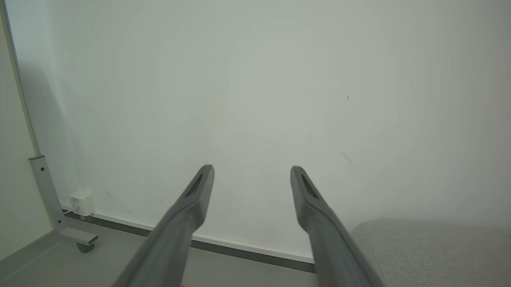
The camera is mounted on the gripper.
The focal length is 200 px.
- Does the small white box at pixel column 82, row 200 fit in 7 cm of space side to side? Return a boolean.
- false
